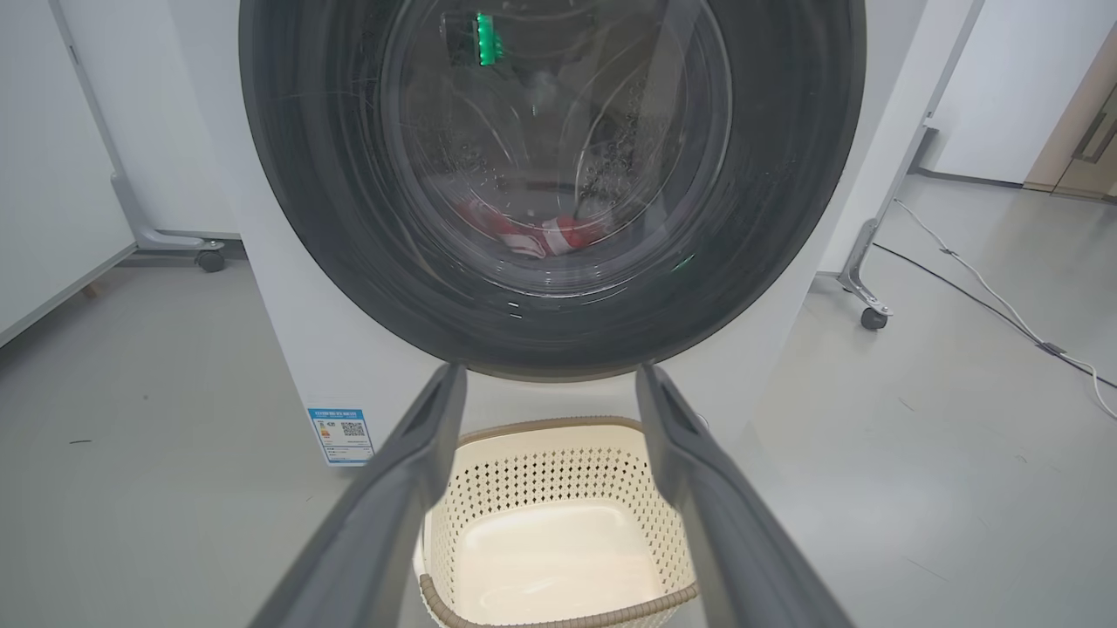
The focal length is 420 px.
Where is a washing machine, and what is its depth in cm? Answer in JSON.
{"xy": [529, 173], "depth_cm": 44.3}
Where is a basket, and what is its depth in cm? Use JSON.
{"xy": [552, 548], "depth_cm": 51.9}
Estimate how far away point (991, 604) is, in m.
0.498
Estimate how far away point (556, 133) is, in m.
0.416
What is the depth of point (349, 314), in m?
0.424
